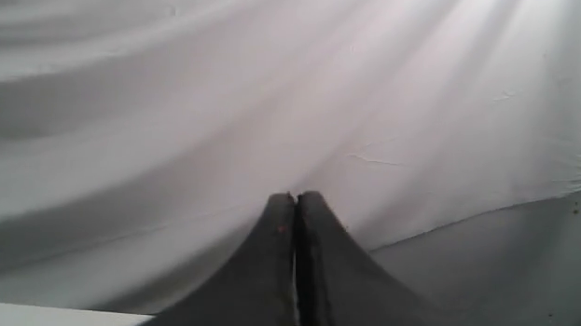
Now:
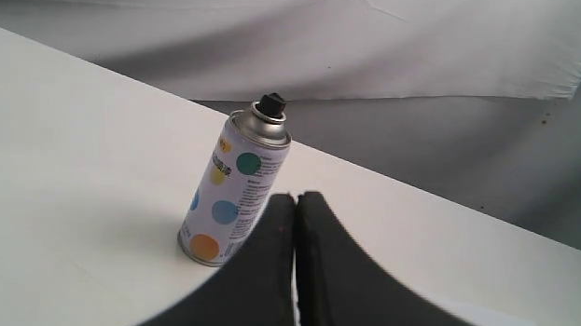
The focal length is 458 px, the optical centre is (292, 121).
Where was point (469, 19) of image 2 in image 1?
[460, 145]
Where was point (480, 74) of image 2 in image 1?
[492, 189]
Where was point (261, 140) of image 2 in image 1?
out of view
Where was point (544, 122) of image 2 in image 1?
[575, 212]
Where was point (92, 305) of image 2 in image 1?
out of view
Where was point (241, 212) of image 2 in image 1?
out of view
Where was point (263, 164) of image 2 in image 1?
out of view
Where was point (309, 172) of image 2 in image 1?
out of view
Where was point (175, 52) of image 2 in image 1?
[204, 254]
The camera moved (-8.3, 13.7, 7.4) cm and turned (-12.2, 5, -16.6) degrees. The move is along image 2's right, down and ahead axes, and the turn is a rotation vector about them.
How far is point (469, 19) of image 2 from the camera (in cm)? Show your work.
In image 1: (460, 145)
Lens distortion: small
Without the rotation = (460, 145) rotated by (12.2, -5, 16.6) degrees = (417, 89)
Shift in y = 89 − 19 = 70 px
Pixels from centre = 89 − 121 = -32 px
Depth = (focal length × move down − pixels from centre × move ahead) / shift = (458 × 13.7 − (-32) × 7.4) / 70 = (6274.6 − (-236.8)) / 70 = 6511.4 / 70 = 93.0 cm
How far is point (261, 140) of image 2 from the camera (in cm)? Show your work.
In image 1: out of view, so can't triangulate
Depth ≈ 37.1 cm
